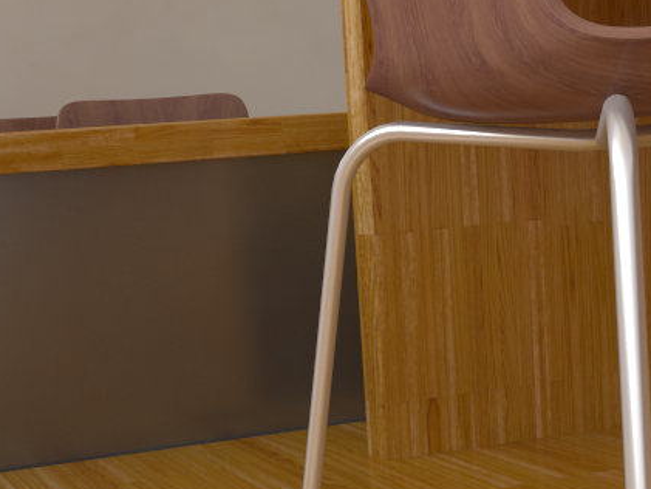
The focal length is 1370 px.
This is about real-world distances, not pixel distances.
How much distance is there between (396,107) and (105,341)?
1.53 ft

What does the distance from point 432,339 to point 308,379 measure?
267 mm

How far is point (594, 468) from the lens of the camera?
1489 mm

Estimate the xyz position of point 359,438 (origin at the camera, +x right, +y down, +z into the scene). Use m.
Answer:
(0.04, 0.24, 1.72)

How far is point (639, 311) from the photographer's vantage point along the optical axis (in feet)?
1.93

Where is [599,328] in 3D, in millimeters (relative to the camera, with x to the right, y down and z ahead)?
(331, 103, 1689)

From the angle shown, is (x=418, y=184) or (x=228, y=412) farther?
(x=228, y=412)

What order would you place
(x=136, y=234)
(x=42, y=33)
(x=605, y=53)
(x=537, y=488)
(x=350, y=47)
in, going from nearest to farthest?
(x=605, y=53), (x=537, y=488), (x=350, y=47), (x=136, y=234), (x=42, y=33)

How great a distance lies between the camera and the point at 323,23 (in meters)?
13.6

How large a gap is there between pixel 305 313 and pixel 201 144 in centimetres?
26

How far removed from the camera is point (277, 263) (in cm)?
179

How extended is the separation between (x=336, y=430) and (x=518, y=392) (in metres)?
0.26

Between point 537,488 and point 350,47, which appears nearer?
point 537,488

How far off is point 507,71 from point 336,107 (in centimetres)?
1303

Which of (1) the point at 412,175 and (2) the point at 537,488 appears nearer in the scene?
(2) the point at 537,488

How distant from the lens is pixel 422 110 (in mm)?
833

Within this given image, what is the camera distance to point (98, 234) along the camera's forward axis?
1.69 m

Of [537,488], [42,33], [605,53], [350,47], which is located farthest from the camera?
[42,33]

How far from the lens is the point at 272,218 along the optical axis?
5.86 feet

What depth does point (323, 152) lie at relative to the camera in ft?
5.94

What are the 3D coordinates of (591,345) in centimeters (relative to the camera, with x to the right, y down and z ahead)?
(32, 12, 169)

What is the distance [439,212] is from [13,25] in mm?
11370

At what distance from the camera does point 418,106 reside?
83 cm
